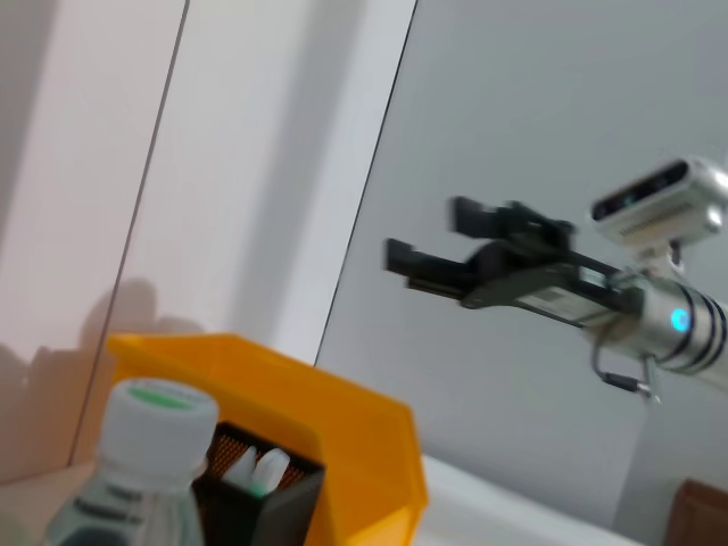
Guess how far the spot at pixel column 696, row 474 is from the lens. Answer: 250.8 cm
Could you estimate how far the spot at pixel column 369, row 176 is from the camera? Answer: 88.6 cm
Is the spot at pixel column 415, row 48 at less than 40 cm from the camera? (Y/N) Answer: N
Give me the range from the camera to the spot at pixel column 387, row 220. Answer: 88.1 cm
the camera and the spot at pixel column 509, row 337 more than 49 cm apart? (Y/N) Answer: Y
